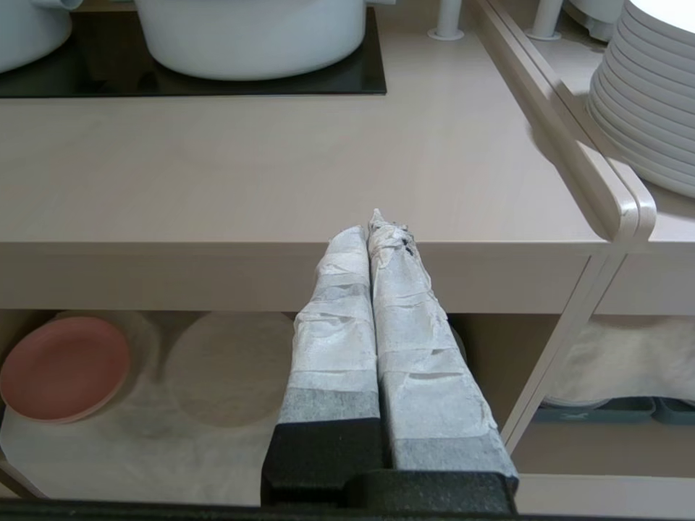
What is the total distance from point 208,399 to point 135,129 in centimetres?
43.6

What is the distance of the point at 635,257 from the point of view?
402 millimetres

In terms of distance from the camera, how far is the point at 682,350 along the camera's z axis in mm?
646

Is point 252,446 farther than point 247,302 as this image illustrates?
Yes

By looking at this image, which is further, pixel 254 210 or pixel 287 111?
pixel 287 111

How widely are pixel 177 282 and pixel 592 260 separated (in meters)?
0.359

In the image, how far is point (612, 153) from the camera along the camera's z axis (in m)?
0.428

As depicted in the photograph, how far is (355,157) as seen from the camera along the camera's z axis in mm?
466

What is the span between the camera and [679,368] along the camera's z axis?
67.0cm

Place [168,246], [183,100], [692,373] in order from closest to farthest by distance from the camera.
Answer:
[168,246] → [183,100] → [692,373]

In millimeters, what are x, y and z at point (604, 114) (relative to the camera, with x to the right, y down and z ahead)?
(241, -138, 447)

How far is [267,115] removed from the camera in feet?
1.729

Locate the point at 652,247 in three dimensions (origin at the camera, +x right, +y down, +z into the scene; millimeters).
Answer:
(251, -11, 391)

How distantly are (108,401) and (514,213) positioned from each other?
0.667 m

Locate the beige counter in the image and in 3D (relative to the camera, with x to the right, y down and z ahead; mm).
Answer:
(226, 174), at (-117, -83, 447)

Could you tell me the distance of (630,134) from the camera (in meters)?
0.421

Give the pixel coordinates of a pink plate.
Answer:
(64, 367)

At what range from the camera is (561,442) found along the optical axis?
0.769m

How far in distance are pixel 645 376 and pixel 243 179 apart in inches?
24.63
